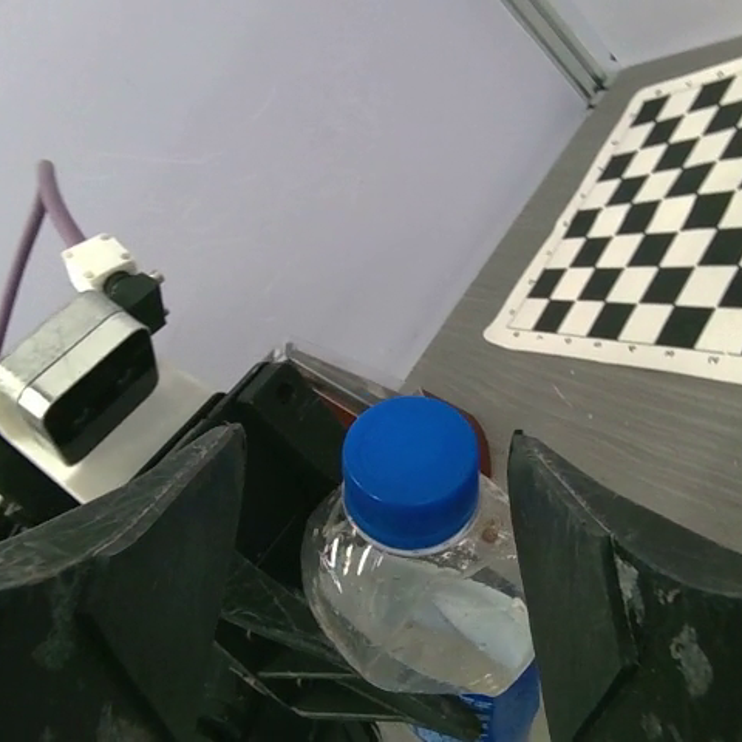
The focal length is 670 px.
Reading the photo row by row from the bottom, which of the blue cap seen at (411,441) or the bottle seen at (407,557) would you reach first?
the bottle

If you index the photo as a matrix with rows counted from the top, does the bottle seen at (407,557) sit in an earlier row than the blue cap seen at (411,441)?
no

